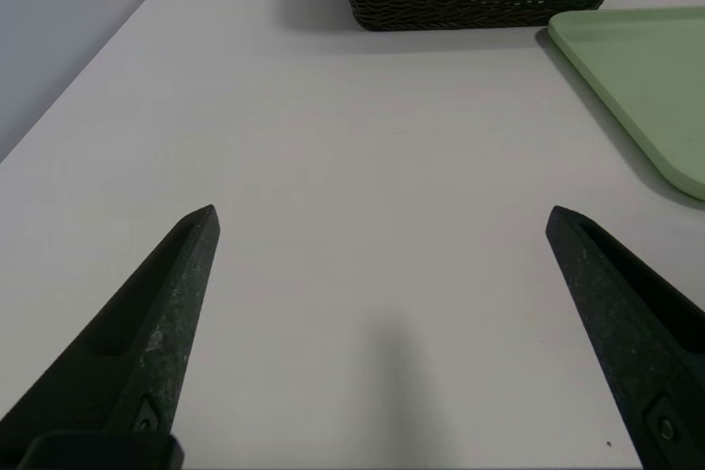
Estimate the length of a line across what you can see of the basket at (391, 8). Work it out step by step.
Actual size ≈ 22.5 cm
Edge pixels: (352, 8), (593, 8)
Size in pixels = 593 - 352 = 241 px
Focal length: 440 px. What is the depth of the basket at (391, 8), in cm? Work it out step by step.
Depth = focal length * actual size / size in pixels = 440 * 22.5 / 241 = 41.1 cm
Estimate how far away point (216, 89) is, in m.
0.364
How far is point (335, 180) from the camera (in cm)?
27.5
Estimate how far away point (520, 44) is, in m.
0.396
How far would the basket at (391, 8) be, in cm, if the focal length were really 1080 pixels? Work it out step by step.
Depth = focal length * actual size / size in pixels = 1080 * 22.5 / 241 = 100.8 cm
